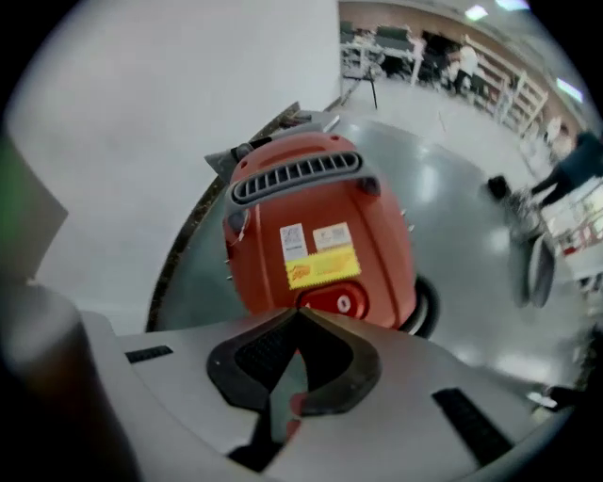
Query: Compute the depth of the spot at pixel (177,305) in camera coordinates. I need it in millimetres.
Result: around 607 millimetres
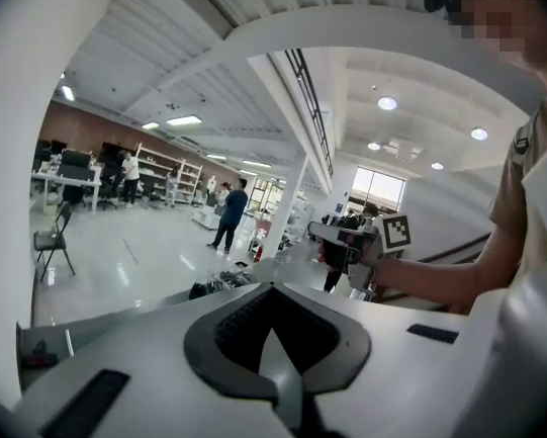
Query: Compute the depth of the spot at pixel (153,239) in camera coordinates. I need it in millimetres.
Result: around 2707 millimetres
